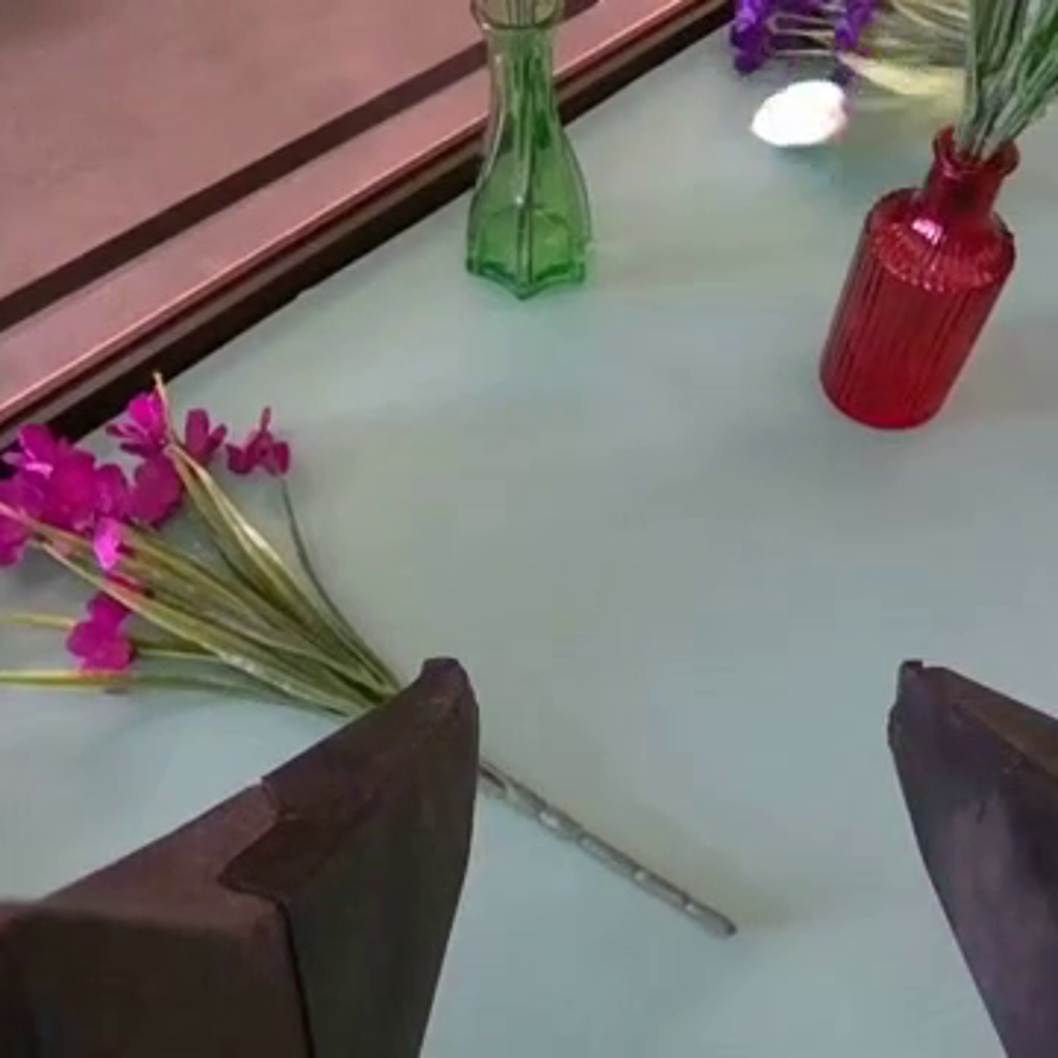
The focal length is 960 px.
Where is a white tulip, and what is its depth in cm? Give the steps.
Pixel: (797, 119)
Opposite edges: (756, 113), (844, 113)
Span in pixels = 844 - 756 = 88 px
Real span ≈ 5.0 cm
Distance from the camera = focal length * real span / span in pixels = 960 * 5.0 / 88 = 54.5 cm
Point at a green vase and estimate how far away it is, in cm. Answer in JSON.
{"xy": [530, 218], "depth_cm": 43.6}
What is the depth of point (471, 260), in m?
0.459
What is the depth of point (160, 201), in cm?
174.5
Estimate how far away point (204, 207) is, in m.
1.739
